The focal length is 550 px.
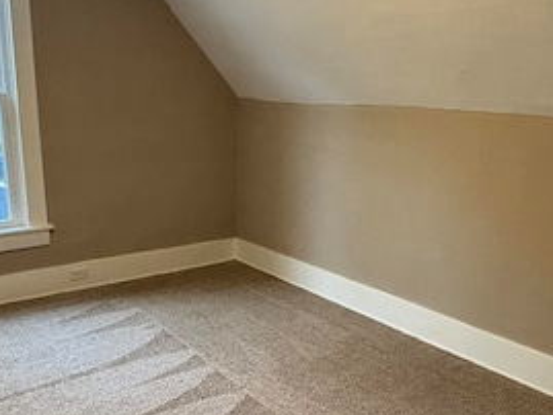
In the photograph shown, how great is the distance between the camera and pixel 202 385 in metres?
2.41

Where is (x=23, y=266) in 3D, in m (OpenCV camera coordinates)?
(-1.48, 0.36, 3.37)

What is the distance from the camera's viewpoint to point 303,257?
12.1ft

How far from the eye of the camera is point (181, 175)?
3915 millimetres

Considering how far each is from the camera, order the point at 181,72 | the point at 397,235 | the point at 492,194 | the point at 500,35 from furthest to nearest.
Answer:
the point at 181,72 → the point at 397,235 → the point at 492,194 → the point at 500,35

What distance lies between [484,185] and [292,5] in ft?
4.26

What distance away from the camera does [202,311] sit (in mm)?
3242

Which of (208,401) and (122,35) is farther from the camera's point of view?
(122,35)

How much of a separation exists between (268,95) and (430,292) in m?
1.73

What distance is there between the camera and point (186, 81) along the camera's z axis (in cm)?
381

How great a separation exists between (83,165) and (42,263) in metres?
0.65

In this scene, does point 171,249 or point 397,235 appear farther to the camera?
point 171,249

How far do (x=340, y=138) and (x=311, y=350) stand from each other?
1.30 m

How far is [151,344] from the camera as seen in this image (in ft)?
9.18

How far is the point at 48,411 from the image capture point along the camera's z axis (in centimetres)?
221

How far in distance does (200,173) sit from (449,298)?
1991mm

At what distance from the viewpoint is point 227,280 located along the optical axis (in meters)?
3.81

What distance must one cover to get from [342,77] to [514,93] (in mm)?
996

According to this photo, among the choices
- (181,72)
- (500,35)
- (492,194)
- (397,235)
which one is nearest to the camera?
(500,35)

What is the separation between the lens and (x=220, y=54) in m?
3.74

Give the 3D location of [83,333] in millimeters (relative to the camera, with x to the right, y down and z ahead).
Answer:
(-994, 668, 2913)

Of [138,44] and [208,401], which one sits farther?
[138,44]

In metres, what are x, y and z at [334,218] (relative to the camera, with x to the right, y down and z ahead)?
(0.37, 0.08, 3.45)
